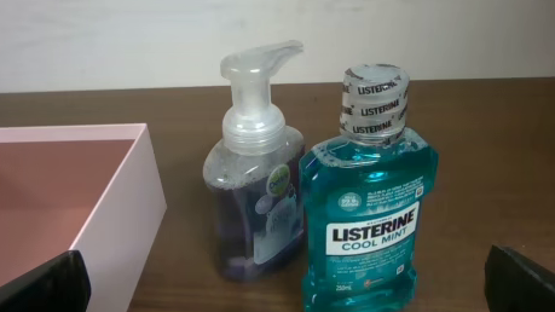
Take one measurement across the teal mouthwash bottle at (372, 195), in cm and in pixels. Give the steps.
True size ≈ 6.8 cm
Edges: (301, 195), (423, 195)
Size in pixels = 423 - 301 = 122 px
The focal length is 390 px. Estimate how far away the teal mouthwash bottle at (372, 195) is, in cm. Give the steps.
Depth = focal length * true size / size in pixels = 390 * 6.8 / 122 = 21.7 cm
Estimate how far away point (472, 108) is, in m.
0.53
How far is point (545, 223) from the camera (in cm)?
33.5
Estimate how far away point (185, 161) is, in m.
0.45
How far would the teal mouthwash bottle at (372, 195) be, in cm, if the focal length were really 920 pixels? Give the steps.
Depth = focal length * true size / size in pixels = 920 * 6.8 / 122 = 51.3 cm
